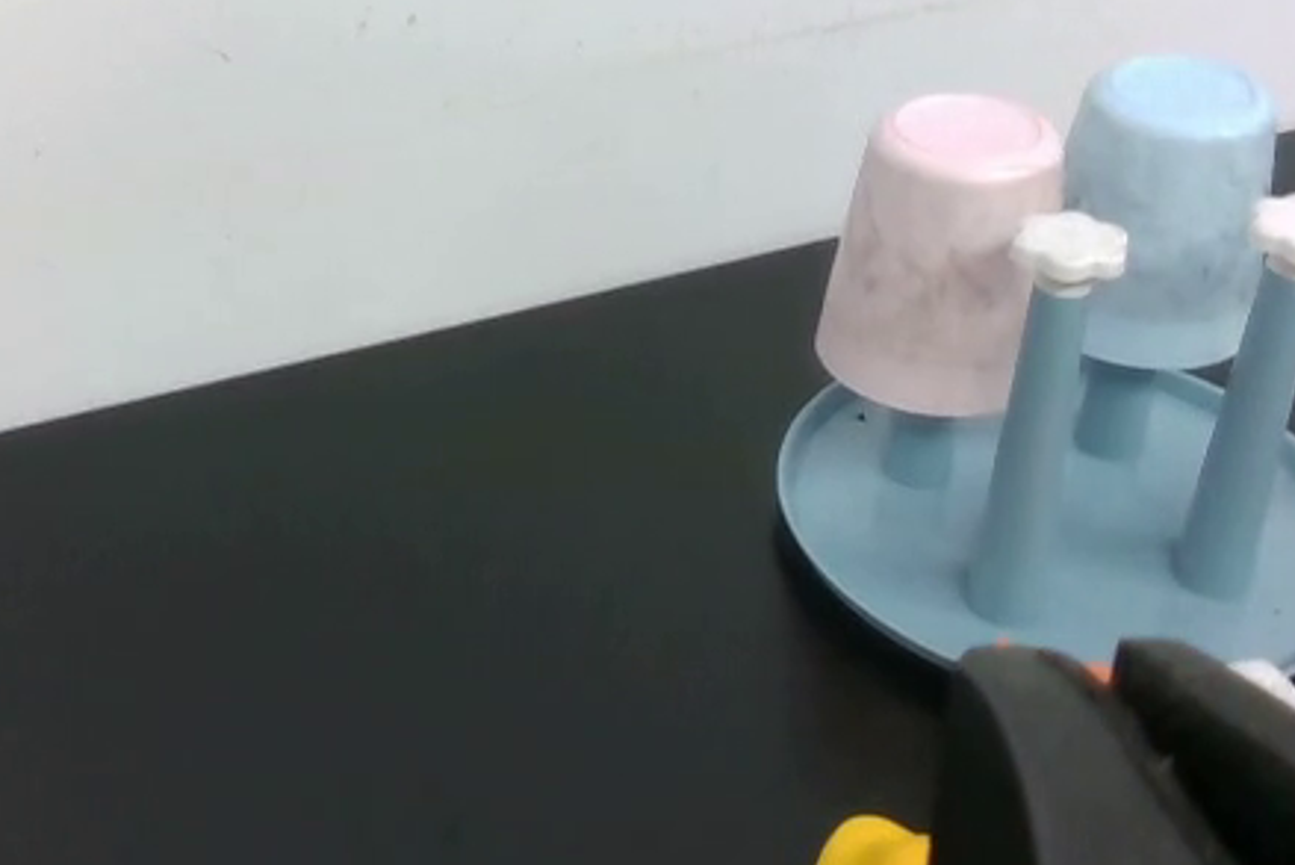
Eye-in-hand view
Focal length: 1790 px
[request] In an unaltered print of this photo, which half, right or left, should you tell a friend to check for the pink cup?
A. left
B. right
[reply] B. right
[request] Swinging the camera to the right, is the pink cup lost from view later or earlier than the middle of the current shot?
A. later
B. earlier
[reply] A. later
